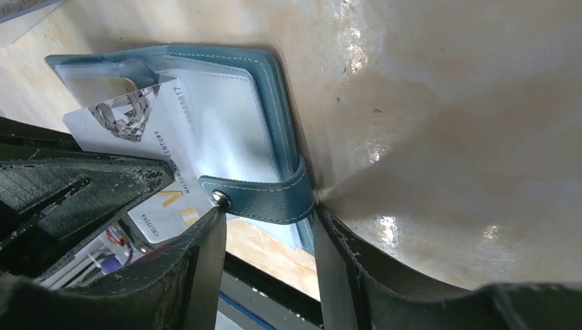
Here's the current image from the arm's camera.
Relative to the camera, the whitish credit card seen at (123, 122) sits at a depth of 145 mm.
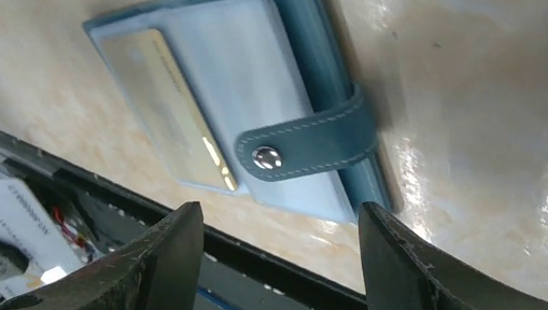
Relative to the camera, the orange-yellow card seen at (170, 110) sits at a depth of 223 mm.
